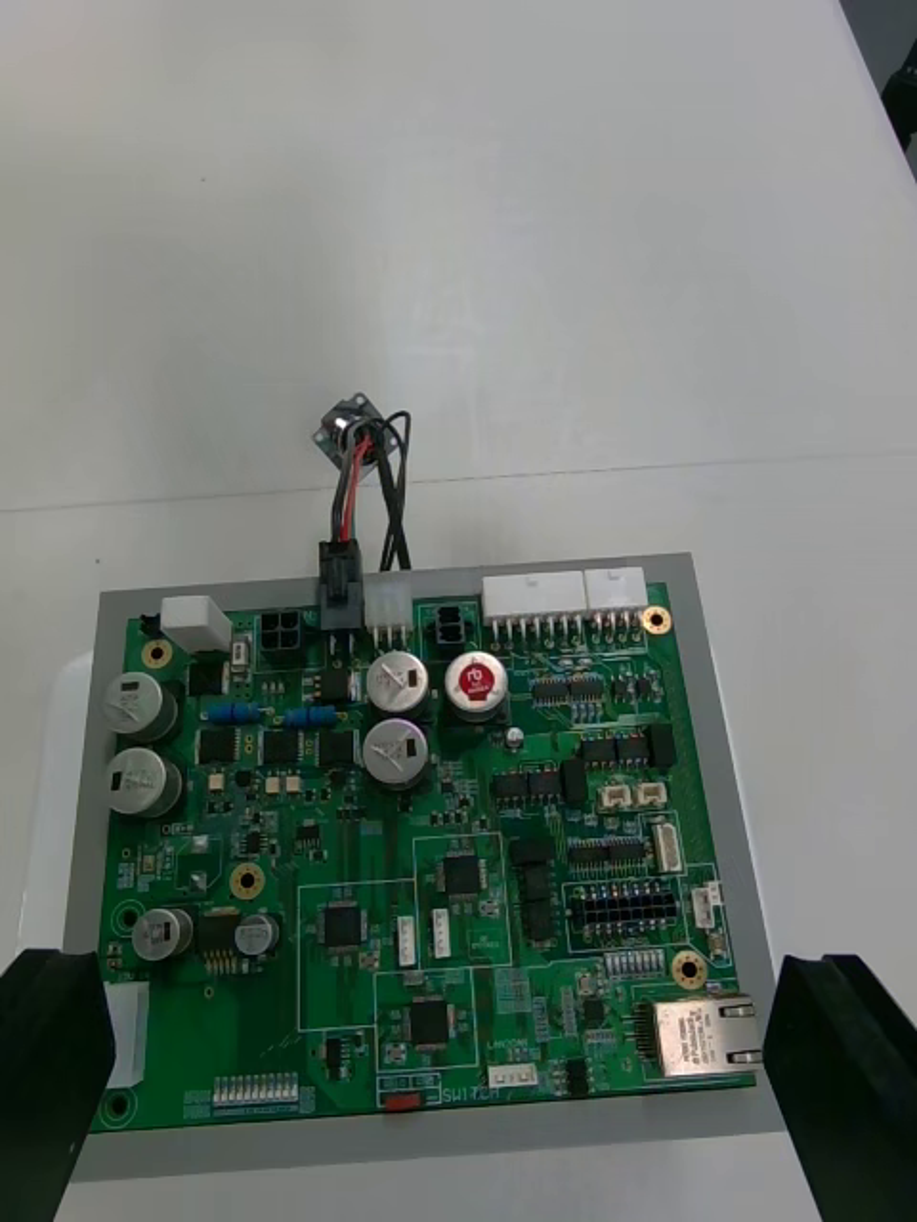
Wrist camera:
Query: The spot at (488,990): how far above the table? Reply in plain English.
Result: Its height is 13.4cm.
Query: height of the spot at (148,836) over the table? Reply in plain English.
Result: Its height is 13.4cm.
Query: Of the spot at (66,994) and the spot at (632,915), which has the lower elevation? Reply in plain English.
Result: The spot at (632,915) is lower.
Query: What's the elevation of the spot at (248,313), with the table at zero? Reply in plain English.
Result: Its height is 0.0cm.
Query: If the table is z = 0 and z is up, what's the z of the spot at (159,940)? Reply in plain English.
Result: Its height is 14.6cm.
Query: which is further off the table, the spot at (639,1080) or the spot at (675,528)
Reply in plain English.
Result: It's the spot at (639,1080).
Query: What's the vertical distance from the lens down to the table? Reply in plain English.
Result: The camera is at 36.0cm.
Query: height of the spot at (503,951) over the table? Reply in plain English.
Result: Its height is 13.4cm.
